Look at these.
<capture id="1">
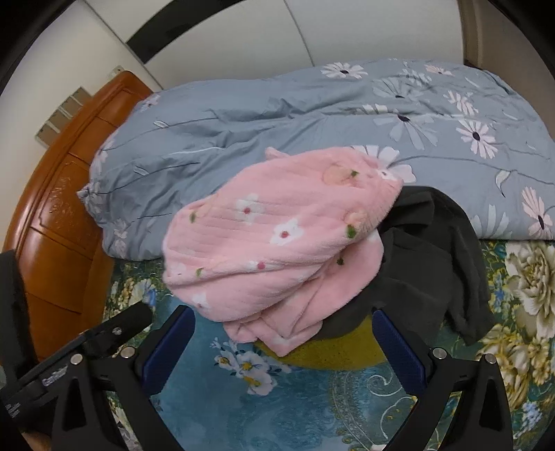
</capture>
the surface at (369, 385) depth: 28.2 cm
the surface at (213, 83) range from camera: 65.4 cm
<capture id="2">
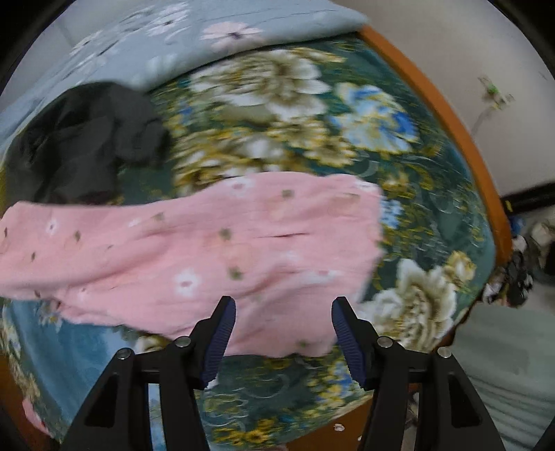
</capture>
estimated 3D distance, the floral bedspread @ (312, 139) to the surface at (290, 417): 48.5 cm
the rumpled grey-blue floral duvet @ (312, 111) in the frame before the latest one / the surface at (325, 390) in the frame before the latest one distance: 70.2 cm
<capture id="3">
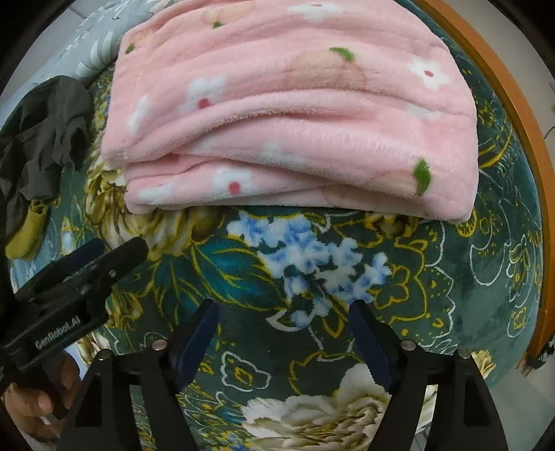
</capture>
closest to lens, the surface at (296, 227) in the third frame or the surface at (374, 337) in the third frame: the surface at (374, 337) in the third frame
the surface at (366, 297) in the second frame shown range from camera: 30.7 cm
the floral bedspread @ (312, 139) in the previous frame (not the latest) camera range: 33.4 cm
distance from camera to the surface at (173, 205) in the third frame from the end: 63.0 cm
